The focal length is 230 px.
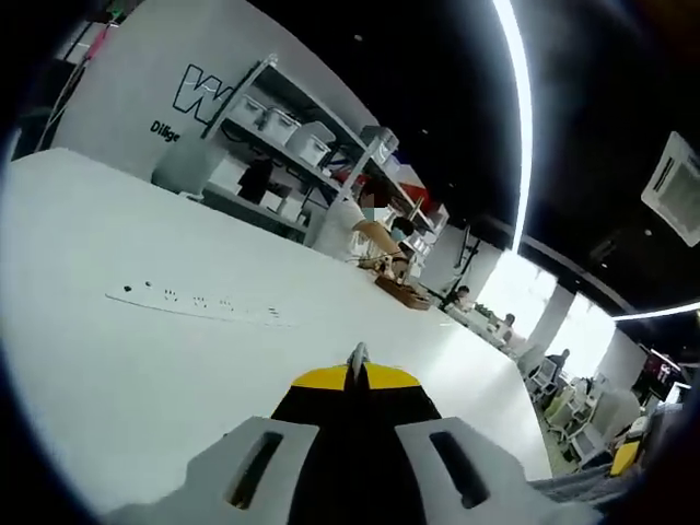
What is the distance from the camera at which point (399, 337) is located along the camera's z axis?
23.18 inches

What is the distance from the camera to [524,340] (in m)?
4.219

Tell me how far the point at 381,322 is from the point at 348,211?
3.188ft

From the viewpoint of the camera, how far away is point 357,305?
65.2 cm

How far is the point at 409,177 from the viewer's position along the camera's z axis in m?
4.242

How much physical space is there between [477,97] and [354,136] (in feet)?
4.597

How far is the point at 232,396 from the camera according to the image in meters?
0.156

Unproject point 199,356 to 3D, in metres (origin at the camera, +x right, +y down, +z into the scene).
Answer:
(-0.148, 0.090, 0.173)

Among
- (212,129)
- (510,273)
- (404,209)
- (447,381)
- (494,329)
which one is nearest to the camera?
(447,381)

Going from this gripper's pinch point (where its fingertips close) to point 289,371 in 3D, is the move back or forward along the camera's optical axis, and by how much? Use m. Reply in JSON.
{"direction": "forward", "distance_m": 0.114}

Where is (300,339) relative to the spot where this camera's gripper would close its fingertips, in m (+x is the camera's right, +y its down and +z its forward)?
(-0.076, 0.062, 0.194)

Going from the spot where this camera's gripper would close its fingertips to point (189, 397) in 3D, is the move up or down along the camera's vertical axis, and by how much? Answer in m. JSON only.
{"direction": "down", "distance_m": 0.056}

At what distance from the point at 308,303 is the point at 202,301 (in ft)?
0.798

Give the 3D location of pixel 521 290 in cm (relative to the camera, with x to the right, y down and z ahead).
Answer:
(411.4, 69.5, 462.5)

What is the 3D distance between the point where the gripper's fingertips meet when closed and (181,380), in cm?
14.9

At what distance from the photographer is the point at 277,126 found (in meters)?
1.595

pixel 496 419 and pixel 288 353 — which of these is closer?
pixel 288 353

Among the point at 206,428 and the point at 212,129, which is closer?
the point at 206,428

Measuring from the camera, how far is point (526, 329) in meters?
4.278

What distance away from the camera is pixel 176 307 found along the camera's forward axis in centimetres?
20.5

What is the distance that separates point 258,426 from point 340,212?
4.784 feet

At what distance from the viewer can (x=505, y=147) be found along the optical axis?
7.123 feet

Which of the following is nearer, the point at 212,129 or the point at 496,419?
the point at 496,419

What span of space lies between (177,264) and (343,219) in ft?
3.982

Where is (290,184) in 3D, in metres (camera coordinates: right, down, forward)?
(-0.774, -0.940, 2.619)

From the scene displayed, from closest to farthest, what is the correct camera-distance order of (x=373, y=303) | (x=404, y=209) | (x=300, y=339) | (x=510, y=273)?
1. (x=300, y=339)
2. (x=373, y=303)
3. (x=404, y=209)
4. (x=510, y=273)

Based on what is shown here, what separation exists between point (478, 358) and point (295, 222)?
2.047 metres
